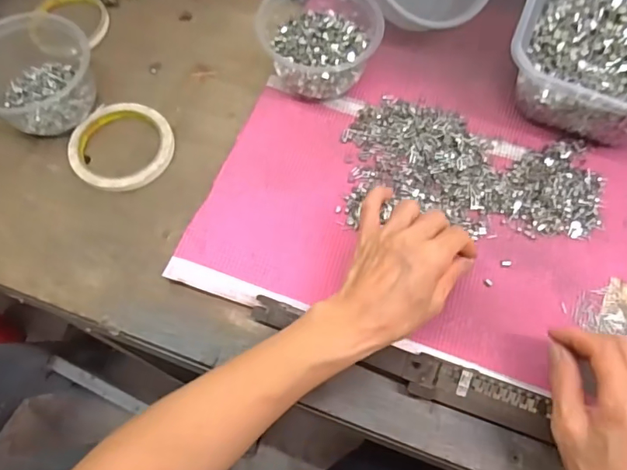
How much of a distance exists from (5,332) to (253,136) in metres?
0.877

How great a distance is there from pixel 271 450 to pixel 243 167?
714mm

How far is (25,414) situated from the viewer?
1.058 m

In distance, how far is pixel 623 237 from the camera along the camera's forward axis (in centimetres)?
42.7

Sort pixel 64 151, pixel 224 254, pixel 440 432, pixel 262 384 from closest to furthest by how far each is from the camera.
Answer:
pixel 262 384 < pixel 440 432 < pixel 224 254 < pixel 64 151

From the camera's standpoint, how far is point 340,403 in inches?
15.12

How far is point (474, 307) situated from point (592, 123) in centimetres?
20.3

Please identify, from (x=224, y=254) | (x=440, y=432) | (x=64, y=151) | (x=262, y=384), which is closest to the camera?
(x=262, y=384)

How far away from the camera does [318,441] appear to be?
0.975 m

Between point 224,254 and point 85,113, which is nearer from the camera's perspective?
point 224,254

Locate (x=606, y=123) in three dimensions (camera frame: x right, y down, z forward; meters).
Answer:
(0.265, -0.099, 0.436)

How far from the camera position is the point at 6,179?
0.487 metres

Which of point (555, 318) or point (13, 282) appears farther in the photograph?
point (13, 282)

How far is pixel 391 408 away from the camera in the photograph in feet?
1.253

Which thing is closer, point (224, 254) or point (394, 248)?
point (394, 248)

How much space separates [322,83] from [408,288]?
0.248 m

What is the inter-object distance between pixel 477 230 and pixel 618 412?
194mm

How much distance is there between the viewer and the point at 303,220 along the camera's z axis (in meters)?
0.446

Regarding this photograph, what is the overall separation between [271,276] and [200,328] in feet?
0.250

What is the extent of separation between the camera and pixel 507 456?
36.2 centimetres

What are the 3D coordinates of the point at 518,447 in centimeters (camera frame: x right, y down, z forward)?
(16.3, 16.9, 36.3)

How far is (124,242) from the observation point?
45.2cm

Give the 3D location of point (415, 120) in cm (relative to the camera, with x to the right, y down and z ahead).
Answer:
(10.0, -11.0, 48.1)
